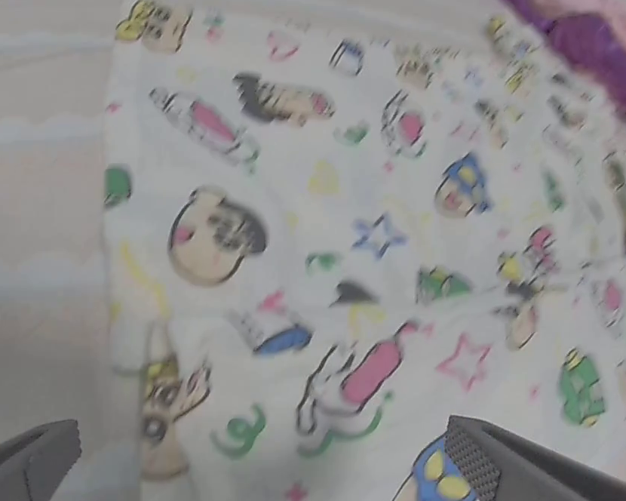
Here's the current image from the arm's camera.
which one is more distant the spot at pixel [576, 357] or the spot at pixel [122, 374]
the spot at pixel [576, 357]
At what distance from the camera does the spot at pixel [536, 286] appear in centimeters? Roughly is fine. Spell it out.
twenty-two centimetres
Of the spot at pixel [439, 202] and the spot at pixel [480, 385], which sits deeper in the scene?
the spot at pixel [439, 202]
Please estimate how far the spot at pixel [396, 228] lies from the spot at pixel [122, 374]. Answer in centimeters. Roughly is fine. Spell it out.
fifteen centimetres
